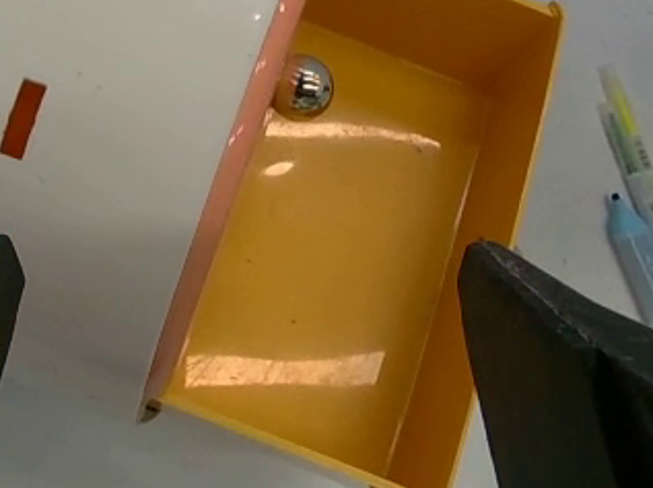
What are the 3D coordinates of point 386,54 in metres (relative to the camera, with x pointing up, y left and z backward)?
(0.098, -0.031, -0.412)

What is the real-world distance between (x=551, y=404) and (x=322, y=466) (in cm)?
18.5

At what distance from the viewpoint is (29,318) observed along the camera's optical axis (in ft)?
0.788

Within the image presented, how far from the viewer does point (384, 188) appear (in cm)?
39.3

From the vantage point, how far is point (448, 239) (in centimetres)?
39.4

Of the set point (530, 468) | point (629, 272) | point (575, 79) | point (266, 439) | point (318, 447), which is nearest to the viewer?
point (530, 468)

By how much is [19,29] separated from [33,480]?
0.897ft

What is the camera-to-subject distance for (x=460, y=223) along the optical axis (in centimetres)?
39.5

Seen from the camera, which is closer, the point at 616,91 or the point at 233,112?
the point at 233,112

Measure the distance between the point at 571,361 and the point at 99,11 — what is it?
0.563ft

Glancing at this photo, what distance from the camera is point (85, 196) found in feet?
0.725

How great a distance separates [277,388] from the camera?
355mm

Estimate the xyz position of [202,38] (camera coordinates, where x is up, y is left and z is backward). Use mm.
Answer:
(58, 35, -222)

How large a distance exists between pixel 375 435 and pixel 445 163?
135 millimetres

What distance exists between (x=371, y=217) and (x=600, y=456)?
11.76 inches

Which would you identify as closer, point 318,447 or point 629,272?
point 318,447

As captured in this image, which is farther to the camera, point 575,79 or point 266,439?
point 575,79

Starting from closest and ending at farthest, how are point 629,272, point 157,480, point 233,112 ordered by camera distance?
1. point 233,112
2. point 157,480
3. point 629,272

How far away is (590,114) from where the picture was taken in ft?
1.822

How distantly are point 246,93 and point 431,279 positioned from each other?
18.8 cm

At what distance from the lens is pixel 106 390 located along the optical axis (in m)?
0.265

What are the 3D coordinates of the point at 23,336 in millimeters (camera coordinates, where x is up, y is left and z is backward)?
(-29, 94, -248)

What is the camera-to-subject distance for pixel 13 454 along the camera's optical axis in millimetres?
413
